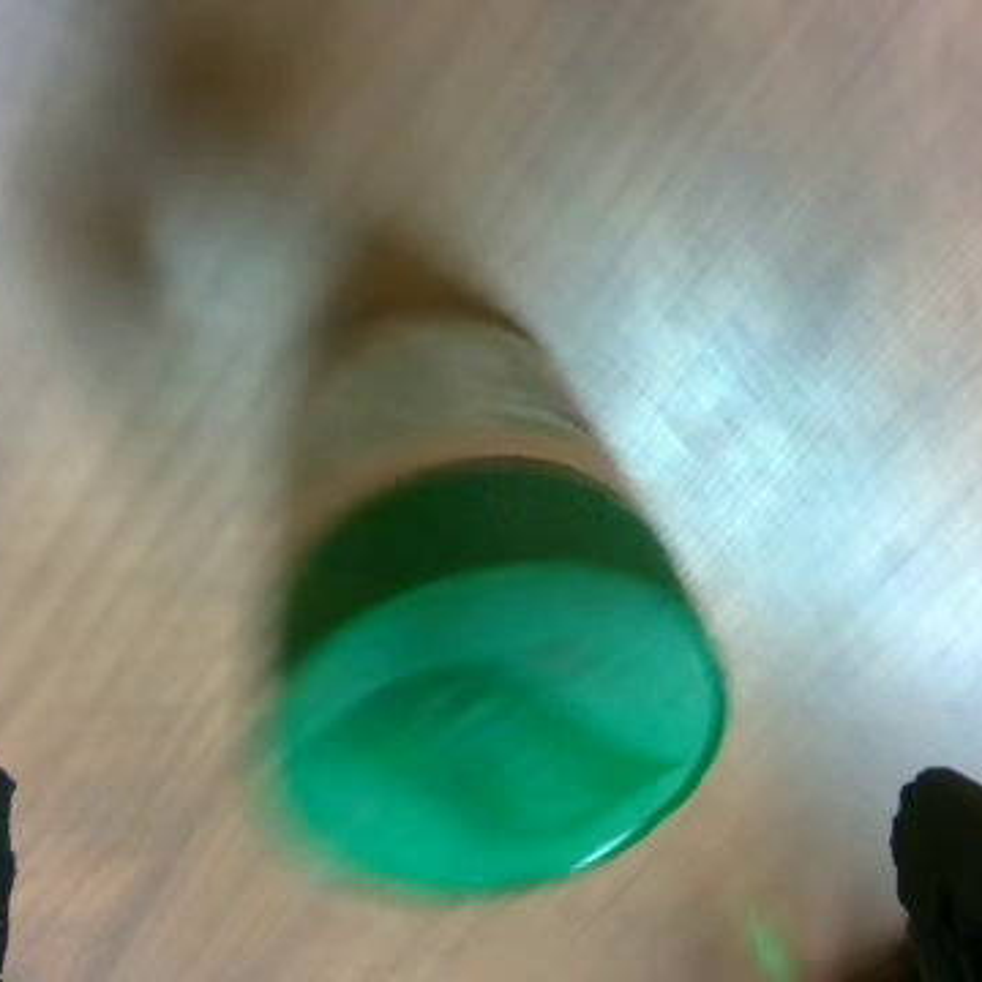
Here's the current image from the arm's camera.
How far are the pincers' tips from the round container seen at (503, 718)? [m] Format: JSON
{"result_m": 0.020}
